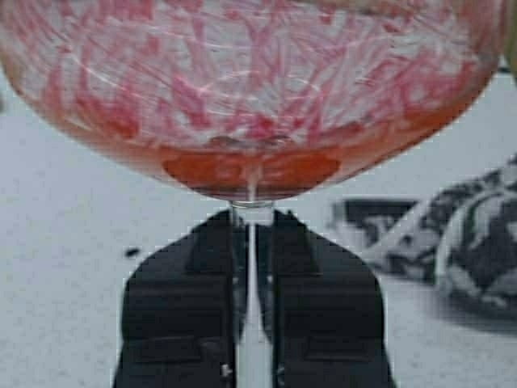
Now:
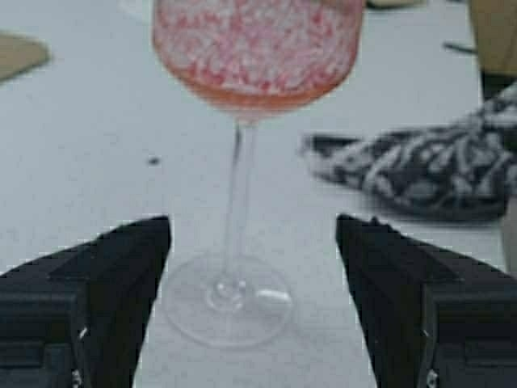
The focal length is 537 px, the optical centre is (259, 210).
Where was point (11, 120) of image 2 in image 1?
out of view
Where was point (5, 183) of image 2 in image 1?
out of view
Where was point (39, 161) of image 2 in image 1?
out of view
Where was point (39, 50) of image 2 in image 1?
out of view
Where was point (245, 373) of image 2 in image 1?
out of view
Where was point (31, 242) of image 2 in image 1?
out of view
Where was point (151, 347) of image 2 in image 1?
out of view
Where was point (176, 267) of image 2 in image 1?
out of view
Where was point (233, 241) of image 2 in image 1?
out of view
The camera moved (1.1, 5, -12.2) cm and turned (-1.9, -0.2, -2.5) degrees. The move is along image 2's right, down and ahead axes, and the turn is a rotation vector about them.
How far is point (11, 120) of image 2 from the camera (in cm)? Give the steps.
Match in image 1: out of view, so can't triangulate
Estimated depth ≈ 41.0 cm
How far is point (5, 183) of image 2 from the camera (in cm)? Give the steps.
Match in image 1: out of view, so can't triangulate
Estimated depth ≈ 33.9 cm
